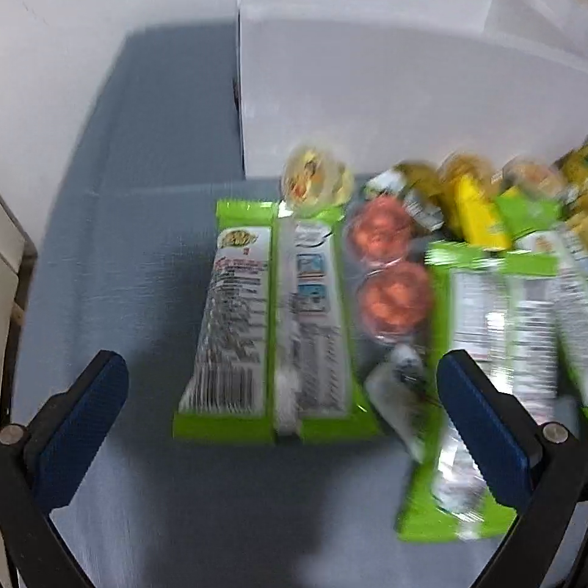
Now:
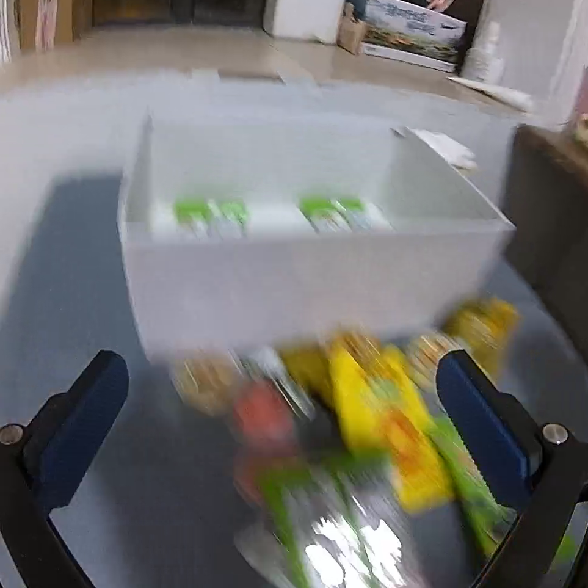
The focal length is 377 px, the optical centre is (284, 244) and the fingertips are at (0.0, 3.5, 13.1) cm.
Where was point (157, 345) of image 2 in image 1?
[261, 161]
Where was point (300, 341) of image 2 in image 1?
[414, 163]
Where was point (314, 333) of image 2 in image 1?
[431, 159]
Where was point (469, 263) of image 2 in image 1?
[581, 105]
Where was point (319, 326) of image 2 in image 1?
[435, 154]
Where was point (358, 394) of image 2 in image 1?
[481, 209]
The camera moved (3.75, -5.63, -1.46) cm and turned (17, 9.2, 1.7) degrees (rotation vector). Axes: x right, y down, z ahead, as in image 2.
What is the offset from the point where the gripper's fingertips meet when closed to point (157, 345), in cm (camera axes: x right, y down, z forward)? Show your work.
In image 1: (261, 161)
Lens distortion: too large to triangulate
Estimated depth ≈ 25.5 cm
Right of the camera ≈ -9.2 cm
Down from the camera ≈ 7.3 cm
Offset = (right, down, depth) − fingertips = (-9.2, 7.3, 25.5) − (0.0, 3.5, 13.1) = (-9.2, 3.8, 12.4) cm
Between the fingers? no
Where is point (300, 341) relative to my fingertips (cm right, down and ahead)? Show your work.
In image 1: (414, 163)
Lens distortion: too large to triangulate
Estimated depth ≈ 28.6 cm
Right of the camera = (x − centre x) × depth / focal length = (300 − 284) × 28.6 / 377 = 1.2 cm
Down from the camera = (y − centre y) × depth / focal length = (341 − 244) × 28.6 / 377 = 7.4 cm
Offset = (right, down, depth) − fingertips = (1.2, 7.4, 28.6) − (0.0, 3.5, 13.1) = (1.2, 3.9, 15.5) cm
Between the fingers? no
